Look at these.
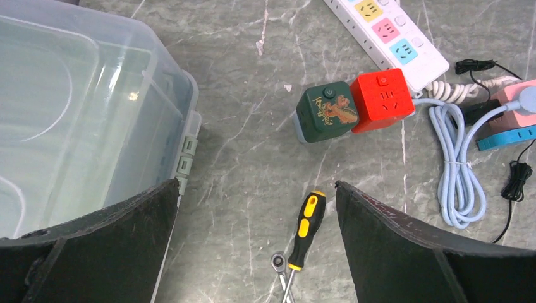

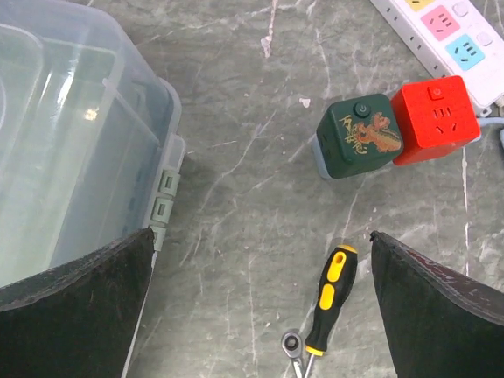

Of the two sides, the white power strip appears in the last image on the right.
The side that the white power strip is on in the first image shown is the right.
